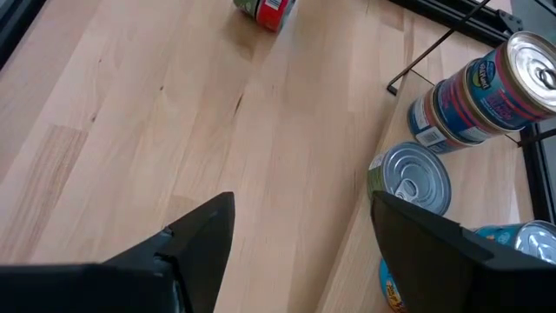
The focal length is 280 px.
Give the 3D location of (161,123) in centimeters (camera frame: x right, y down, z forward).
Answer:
(-13.0, -3.5, 30.9)

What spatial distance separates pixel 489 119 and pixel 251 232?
265mm

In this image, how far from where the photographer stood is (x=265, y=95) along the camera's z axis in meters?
0.359

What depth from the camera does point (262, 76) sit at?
0.367 m

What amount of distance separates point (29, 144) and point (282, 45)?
0.309 metres

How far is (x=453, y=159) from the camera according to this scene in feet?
1.171

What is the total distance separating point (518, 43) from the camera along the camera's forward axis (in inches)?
10.29

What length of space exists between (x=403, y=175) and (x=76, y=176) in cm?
32.3

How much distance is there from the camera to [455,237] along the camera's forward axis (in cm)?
6.8

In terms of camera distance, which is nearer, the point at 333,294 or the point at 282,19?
the point at 333,294

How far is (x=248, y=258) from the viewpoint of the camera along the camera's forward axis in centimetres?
29.3

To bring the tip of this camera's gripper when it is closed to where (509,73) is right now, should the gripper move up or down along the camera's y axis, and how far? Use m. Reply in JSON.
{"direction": "up", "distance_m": 0.091}

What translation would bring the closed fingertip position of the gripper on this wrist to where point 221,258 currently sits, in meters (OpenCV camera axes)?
(-0.028, 0.013, -0.022)

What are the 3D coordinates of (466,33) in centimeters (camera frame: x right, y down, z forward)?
(35.1, -22.9, 52.3)

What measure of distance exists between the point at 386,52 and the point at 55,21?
17.41 inches

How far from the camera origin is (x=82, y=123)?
0.939 ft

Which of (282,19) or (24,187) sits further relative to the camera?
(282,19)

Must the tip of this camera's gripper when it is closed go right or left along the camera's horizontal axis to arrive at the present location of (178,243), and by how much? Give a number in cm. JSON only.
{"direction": "left", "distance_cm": 3.4}

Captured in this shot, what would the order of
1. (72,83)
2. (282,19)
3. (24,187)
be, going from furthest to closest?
(282,19), (72,83), (24,187)

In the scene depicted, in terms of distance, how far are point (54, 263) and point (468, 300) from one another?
0.307m

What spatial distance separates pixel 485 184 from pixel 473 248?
36.9cm

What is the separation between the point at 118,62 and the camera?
318 millimetres

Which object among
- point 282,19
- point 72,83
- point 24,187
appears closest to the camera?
point 24,187

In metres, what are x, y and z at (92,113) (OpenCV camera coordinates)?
(-0.195, -0.044, 0.292)

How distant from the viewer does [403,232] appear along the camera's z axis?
0.085 m

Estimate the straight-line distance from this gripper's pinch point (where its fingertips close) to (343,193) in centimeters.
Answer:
25.0

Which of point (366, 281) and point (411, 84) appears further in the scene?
point (411, 84)
